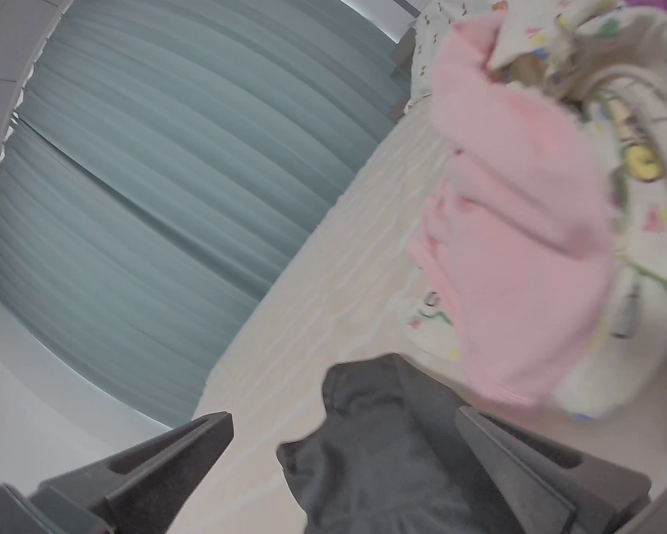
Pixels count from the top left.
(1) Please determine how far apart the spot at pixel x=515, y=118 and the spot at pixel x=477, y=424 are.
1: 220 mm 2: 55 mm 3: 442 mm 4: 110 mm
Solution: 4
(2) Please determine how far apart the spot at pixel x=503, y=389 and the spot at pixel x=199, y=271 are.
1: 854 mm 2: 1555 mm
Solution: 2
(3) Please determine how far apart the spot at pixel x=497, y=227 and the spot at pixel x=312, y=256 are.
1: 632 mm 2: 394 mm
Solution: 1
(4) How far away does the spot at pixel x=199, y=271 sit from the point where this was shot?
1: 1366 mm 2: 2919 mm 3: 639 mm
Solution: 1
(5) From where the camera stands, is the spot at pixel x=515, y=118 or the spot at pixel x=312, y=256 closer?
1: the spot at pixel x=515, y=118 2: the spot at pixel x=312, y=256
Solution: 1
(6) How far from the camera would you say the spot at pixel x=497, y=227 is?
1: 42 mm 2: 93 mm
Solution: 2
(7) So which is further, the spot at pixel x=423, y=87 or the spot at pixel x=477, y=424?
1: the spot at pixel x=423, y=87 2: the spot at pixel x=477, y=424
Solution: 1
